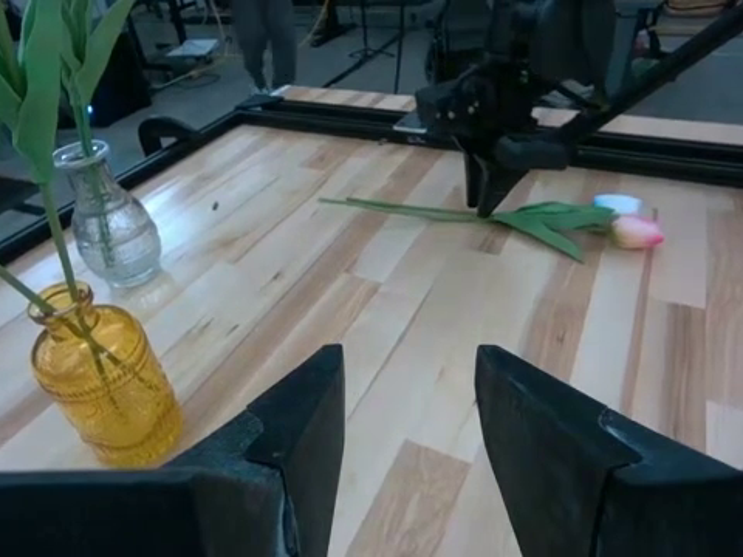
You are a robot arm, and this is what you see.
**Say someone nudges the yellow vase straight away from the middle of the picture. Would it slide left or right?**
Left.

**If this photo were flipped vertically, would the yellow vase appear on the right or left side of the gripper?**
Left.

